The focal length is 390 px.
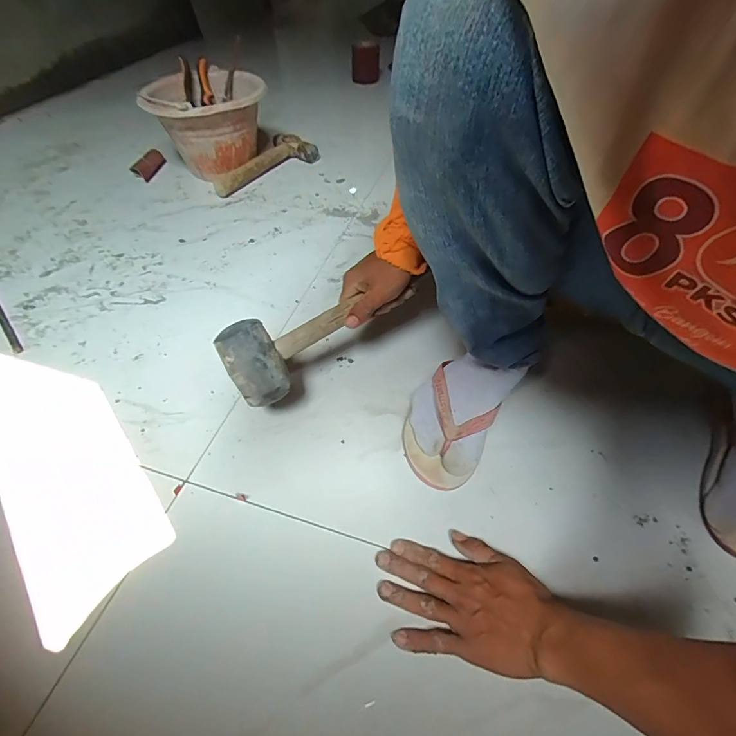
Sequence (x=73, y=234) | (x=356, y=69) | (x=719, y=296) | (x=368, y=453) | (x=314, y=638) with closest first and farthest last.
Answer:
(x=719, y=296) → (x=314, y=638) → (x=368, y=453) → (x=73, y=234) → (x=356, y=69)

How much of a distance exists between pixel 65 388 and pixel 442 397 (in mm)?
508

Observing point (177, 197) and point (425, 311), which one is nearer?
point (425, 311)

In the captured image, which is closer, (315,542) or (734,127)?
(734,127)

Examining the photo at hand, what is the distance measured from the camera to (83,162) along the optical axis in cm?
104.0

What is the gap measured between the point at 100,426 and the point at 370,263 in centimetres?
39.8

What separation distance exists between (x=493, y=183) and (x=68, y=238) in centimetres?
88.3

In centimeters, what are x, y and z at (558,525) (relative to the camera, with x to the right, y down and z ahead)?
(20.4, 16.9, 41.8)

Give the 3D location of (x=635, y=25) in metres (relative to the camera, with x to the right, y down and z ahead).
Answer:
(0.100, -0.128, 0.146)

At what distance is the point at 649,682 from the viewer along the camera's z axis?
8.91 inches

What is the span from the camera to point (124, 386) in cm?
53.8

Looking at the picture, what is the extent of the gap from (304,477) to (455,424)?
0.608ft

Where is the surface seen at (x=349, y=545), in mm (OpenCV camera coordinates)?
(-19, 187, 412)

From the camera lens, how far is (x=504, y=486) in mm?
445

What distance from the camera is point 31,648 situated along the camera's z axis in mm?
354

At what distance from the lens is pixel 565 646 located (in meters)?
0.28

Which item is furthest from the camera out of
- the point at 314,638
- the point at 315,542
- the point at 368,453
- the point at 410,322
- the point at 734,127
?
the point at 410,322

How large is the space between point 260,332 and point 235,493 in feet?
0.60

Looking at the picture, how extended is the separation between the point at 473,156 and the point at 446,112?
27 millimetres

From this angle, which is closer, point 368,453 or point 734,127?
point 734,127

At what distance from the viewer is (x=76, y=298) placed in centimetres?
66.4

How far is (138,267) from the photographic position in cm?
72.2

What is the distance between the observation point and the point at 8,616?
1.213ft
